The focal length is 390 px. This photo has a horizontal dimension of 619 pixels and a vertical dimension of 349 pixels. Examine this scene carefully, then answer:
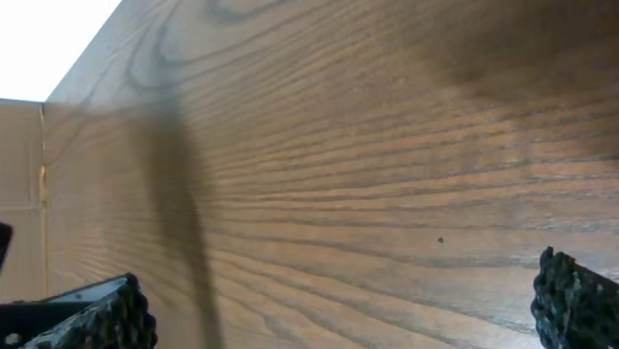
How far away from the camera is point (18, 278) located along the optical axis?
2.595ft

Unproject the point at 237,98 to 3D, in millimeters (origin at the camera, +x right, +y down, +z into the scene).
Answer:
(-52, -56, 287)

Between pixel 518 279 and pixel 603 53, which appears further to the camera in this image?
pixel 518 279

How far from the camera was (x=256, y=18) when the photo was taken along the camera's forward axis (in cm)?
26.9

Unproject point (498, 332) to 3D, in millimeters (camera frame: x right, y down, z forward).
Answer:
(75, 63, 151)

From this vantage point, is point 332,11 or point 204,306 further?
point 204,306

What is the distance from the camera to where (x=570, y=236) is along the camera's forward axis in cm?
13.2

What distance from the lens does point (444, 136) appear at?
0.167 metres

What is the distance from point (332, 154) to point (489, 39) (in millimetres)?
99

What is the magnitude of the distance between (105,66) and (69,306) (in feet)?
1.166

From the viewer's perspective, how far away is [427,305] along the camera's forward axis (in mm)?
174

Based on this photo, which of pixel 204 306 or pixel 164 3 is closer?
pixel 204 306

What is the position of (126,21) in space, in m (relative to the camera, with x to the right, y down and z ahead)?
(-0.213, -0.180, 0.461)

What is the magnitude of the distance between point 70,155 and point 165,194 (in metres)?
0.389

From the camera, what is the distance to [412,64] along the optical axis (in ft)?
0.583

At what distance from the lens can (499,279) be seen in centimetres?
15.0

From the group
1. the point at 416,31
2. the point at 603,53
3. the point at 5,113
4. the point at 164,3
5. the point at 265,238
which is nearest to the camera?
the point at 603,53

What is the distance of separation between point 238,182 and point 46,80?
63.7 cm

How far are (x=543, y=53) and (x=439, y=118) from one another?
0.047 m

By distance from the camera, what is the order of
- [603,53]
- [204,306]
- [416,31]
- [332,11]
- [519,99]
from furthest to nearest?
[204,306]
[332,11]
[416,31]
[519,99]
[603,53]

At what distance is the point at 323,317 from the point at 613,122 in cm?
16.9

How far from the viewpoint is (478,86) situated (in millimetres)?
155

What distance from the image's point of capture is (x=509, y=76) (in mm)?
146
